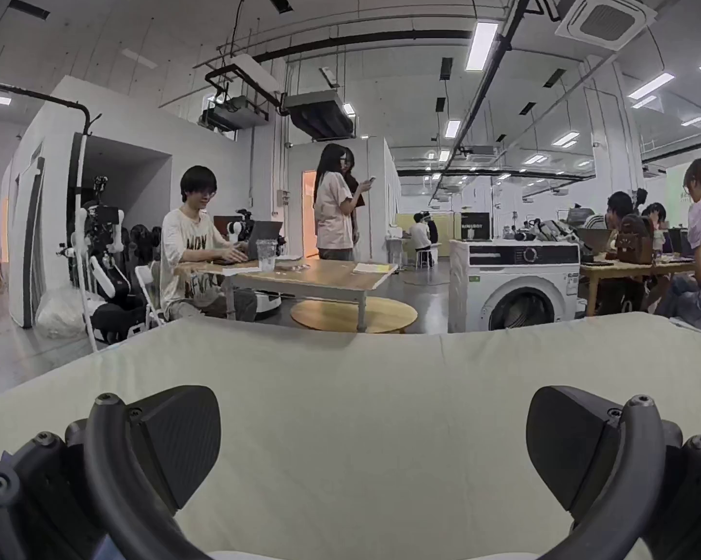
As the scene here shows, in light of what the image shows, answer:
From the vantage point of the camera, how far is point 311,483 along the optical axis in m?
0.307

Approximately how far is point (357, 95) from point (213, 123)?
13.702 feet

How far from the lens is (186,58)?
13.657ft

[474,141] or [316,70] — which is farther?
[474,141]

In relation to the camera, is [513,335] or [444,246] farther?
[444,246]

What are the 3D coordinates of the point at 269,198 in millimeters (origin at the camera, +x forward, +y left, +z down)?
(5609, 1771, -1729)

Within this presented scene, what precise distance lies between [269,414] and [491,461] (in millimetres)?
380

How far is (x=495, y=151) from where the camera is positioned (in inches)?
267.59

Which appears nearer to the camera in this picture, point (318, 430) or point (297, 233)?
point (318, 430)

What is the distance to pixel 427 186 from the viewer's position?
7290 millimetres

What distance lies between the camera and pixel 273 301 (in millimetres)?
2838

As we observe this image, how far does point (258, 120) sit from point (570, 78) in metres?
7.995

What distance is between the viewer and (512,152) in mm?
6705

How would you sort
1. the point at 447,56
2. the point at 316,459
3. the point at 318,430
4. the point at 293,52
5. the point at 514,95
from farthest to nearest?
the point at 514,95, the point at 447,56, the point at 293,52, the point at 318,430, the point at 316,459

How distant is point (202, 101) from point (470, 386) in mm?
6652

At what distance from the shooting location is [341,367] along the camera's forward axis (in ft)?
2.205

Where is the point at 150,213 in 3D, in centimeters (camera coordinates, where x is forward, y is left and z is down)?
(400.1, 356.2, -107.4)

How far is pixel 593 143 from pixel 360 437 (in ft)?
24.951

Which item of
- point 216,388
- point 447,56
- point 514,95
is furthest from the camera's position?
point 514,95

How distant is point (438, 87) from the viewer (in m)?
6.112

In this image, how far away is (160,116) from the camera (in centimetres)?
332.6

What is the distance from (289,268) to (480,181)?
24.671 ft

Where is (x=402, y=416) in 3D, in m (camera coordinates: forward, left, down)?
(0.460, -0.090, 0.251)
